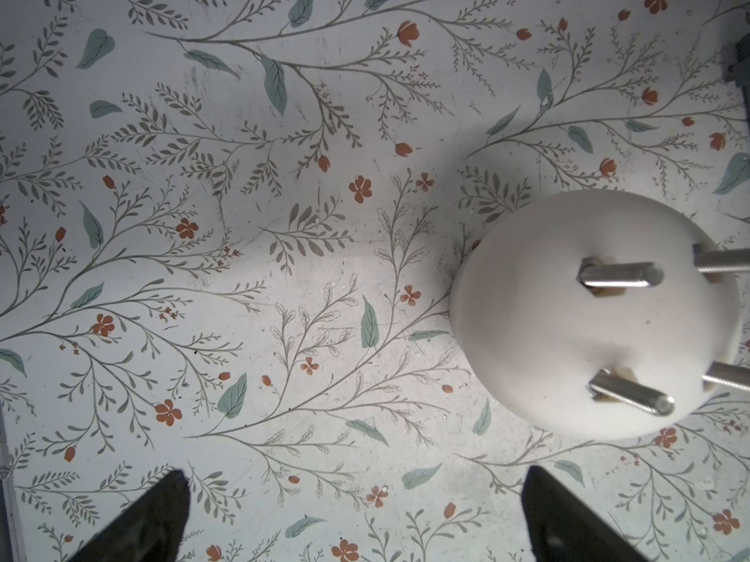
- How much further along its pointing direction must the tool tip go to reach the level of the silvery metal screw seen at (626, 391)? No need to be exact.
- About 0.03 meters.
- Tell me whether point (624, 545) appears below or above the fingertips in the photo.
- Below.
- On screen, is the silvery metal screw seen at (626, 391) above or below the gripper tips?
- Above.
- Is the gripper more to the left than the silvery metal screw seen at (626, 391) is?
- Yes.
